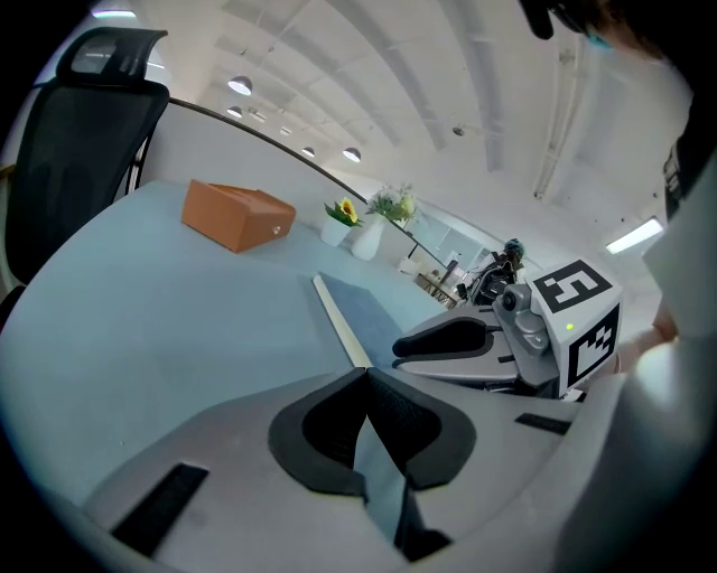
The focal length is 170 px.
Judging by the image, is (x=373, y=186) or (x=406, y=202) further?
(x=373, y=186)

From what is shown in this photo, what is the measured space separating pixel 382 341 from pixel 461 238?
13.819 feet

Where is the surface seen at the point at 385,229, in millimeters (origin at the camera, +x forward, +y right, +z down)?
(1105, 167, -379)

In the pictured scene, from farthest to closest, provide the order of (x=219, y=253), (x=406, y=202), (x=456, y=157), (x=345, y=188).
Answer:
(x=456, y=157), (x=345, y=188), (x=406, y=202), (x=219, y=253)

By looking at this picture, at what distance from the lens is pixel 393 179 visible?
405.4 cm

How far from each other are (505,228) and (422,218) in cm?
201.3

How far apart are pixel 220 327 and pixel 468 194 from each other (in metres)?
4.327

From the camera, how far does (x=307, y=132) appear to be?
429.7cm

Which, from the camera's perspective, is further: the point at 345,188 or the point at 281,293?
the point at 345,188

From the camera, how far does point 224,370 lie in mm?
100

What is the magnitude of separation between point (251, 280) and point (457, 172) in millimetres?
4584

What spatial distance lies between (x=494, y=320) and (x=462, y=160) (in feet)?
15.514

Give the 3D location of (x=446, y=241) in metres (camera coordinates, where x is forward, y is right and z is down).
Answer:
(3.752, 2.049, -1.079)

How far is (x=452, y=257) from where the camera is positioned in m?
3.656

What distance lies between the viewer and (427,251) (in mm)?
1837

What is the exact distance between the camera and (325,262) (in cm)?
43.4

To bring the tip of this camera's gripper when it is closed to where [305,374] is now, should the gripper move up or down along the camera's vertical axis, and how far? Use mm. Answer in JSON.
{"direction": "down", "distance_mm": 28}

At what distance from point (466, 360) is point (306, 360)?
5.69 inches

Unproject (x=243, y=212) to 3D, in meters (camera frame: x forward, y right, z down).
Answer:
(0.214, -0.177, -0.112)

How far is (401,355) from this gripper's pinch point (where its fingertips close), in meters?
0.069

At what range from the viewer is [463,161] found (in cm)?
305.6

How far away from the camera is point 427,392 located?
0.069 meters

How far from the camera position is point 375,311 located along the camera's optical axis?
0.314m

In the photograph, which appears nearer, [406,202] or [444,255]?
[406,202]

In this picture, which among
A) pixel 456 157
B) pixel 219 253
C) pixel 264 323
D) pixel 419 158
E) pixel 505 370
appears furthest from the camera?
pixel 419 158

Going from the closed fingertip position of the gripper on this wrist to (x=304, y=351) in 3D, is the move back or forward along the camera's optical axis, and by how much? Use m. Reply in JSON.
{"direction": "forward", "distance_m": 0.053}

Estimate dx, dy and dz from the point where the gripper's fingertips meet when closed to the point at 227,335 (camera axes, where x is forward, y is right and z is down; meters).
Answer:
(0.017, -0.128, -0.009)
